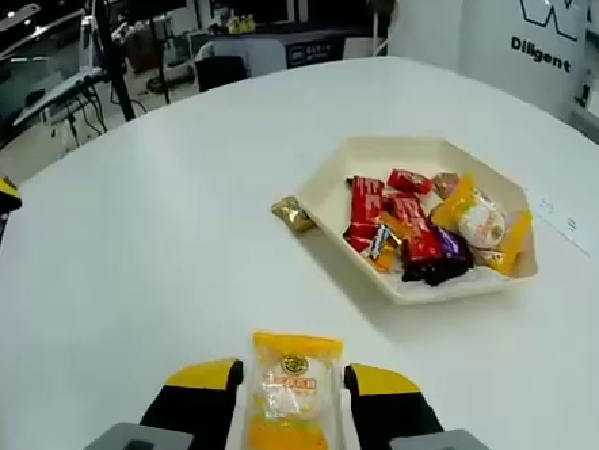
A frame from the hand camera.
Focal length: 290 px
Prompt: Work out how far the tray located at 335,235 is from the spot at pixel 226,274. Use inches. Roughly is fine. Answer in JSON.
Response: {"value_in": 3}

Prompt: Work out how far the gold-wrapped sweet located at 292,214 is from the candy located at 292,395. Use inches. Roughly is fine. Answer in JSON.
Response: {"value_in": 6}

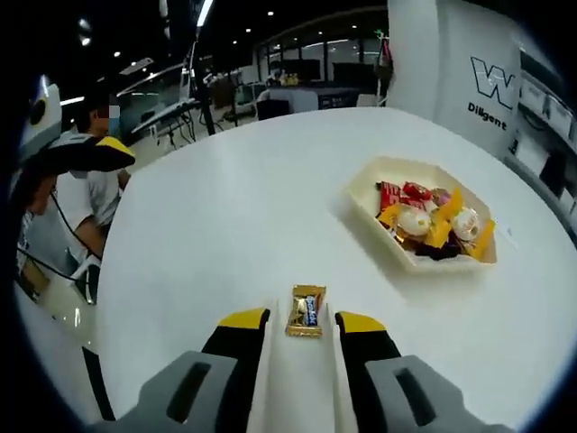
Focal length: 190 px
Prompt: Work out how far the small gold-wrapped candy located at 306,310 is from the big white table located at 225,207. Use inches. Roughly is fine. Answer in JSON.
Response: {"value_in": 7}

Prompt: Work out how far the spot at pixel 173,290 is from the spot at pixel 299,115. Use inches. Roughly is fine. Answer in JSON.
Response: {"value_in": 25}

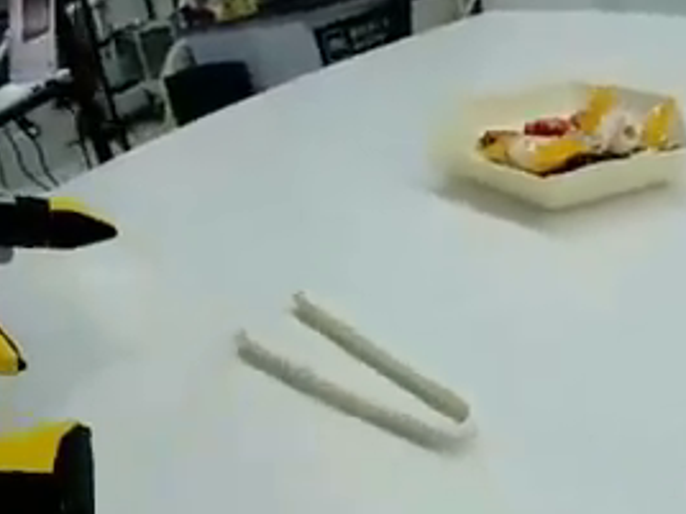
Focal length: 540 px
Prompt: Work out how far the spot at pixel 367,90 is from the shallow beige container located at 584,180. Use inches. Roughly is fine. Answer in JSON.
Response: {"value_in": 18}

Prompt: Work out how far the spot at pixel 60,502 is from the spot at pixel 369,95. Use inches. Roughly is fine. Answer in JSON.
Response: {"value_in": 26}

